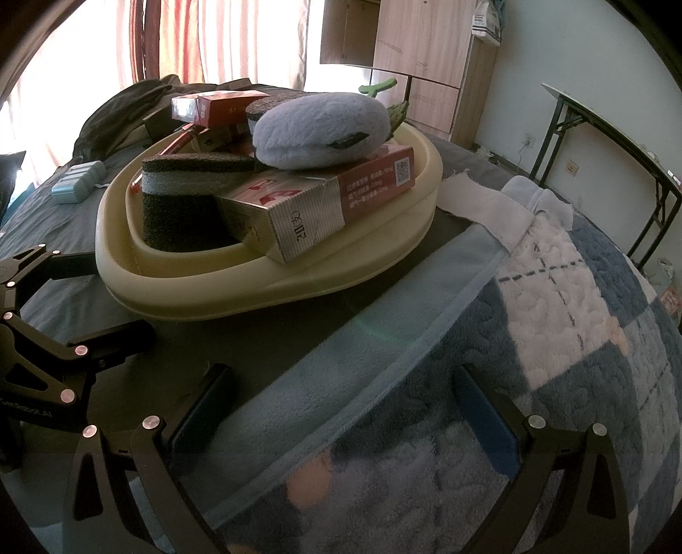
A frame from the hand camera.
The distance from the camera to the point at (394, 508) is 6.7 centimeters.
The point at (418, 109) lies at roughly 139.4 centimeters from the camera.
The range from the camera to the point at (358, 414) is 8.3 centimeters.
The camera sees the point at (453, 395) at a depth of 9.7 centimeters.
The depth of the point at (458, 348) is 10.7 centimeters.
